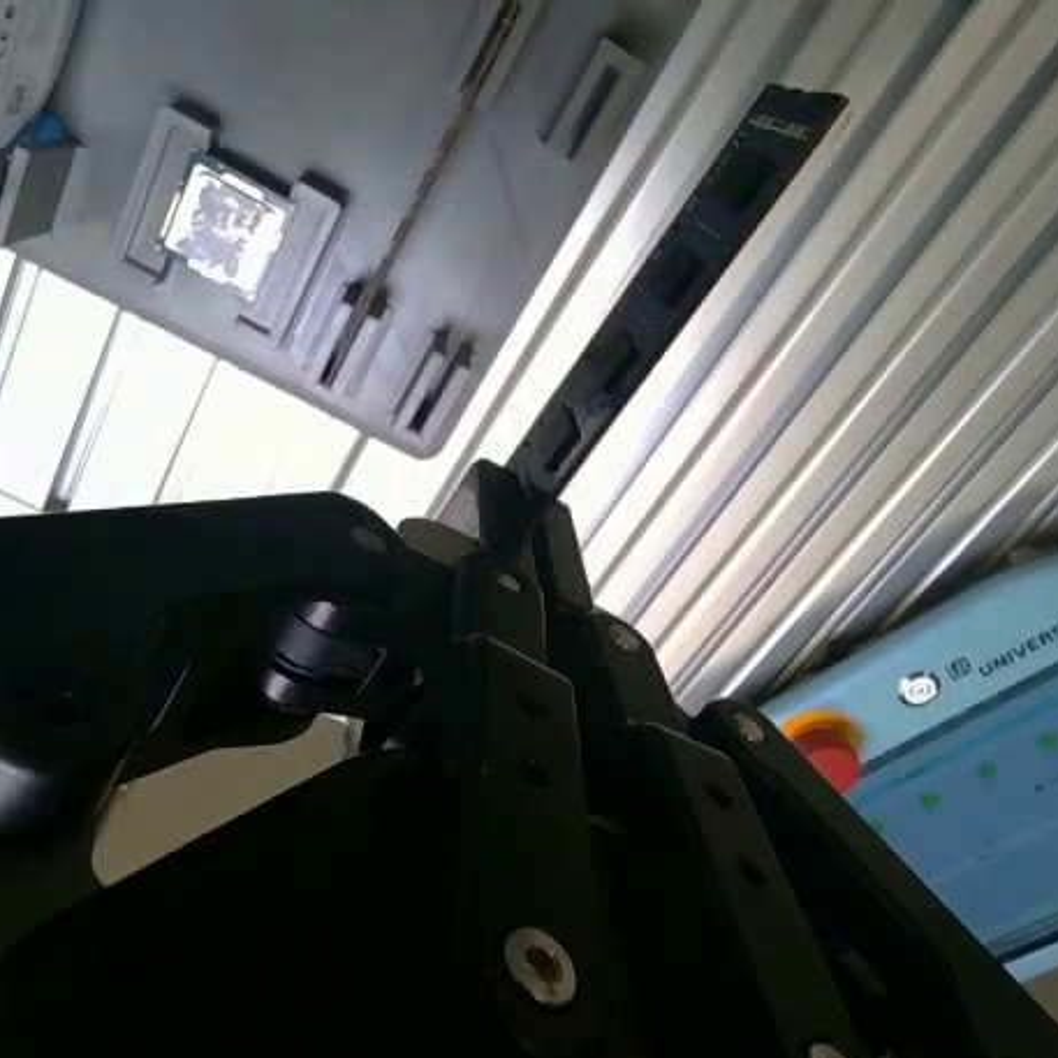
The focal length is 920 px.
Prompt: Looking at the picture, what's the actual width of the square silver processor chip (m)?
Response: 0.035

